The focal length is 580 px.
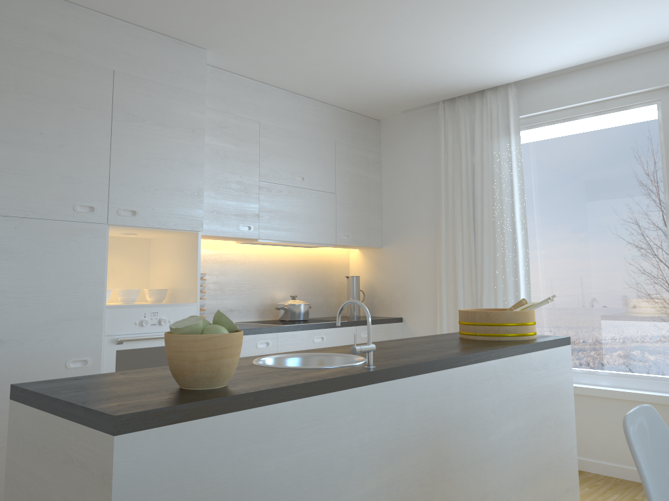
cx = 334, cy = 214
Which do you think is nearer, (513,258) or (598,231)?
(598,231)

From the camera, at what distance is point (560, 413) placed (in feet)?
9.02

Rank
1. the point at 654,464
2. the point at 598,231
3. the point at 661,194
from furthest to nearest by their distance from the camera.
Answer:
the point at 598,231 → the point at 661,194 → the point at 654,464

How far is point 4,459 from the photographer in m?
2.61

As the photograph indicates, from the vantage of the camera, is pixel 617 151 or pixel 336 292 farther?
pixel 336 292

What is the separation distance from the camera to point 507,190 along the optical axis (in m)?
4.28

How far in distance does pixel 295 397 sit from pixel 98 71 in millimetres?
2326

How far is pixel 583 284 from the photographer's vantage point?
3.98m

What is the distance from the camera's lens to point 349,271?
210 inches

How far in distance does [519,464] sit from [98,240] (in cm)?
228

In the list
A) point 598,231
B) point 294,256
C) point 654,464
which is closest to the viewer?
point 654,464

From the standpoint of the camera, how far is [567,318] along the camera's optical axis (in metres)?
4.04

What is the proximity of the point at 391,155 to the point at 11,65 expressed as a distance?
311 cm

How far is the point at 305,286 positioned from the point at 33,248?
8.11ft

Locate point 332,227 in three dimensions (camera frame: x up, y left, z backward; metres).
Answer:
(-0.11, 0.02, -4.64)

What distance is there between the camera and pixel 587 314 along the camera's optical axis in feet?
13.0

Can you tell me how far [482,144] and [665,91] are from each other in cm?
126

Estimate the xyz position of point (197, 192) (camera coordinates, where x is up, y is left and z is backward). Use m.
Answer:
(0.13, 0.83, -3.50)

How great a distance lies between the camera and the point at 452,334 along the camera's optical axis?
10.2 feet

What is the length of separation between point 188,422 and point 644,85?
362 cm

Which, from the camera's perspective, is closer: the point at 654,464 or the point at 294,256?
the point at 654,464

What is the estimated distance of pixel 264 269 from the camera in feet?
15.0

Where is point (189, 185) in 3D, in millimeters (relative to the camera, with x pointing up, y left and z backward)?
(171, 866, -3461)
